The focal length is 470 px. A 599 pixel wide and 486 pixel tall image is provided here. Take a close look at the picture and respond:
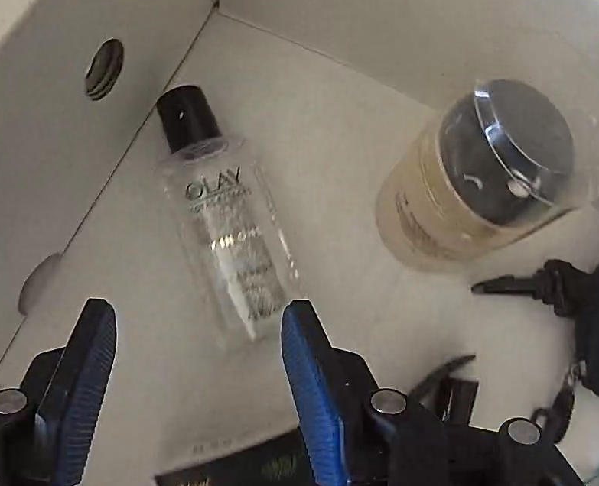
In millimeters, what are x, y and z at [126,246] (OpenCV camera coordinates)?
(-66, 2, 174)

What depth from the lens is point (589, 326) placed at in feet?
0.602

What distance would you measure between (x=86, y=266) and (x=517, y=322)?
18.0cm

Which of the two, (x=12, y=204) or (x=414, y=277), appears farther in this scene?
(x=414, y=277)

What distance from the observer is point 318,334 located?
10.4 centimetres

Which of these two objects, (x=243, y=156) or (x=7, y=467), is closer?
(x=7, y=467)

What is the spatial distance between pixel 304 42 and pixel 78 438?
180 millimetres

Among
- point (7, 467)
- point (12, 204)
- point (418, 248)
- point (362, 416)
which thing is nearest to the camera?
point (7, 467)

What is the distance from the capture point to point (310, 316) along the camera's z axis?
0.110 metres

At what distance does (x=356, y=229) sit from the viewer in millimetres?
187

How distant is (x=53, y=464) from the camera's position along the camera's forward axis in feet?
0.204

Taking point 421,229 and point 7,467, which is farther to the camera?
point 421,229

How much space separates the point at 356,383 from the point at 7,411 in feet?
0.211

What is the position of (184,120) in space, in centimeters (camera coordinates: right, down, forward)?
(-4.3, -4.7, 17.2)

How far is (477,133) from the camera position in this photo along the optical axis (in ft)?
0.410

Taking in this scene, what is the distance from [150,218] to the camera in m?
0.177

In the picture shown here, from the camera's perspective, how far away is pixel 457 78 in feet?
0.593

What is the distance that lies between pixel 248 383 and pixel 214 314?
29 mm

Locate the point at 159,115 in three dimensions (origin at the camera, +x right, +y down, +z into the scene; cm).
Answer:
(-5.6, -5.1, 18.0)

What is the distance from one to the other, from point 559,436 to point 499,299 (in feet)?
0.234

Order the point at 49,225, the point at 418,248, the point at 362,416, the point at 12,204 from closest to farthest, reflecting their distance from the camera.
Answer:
the point at 362,416
the point at 12,204
the point at 49,225
the point at 418,248

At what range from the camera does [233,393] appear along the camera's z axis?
6.69 inches

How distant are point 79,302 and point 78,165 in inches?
2.16
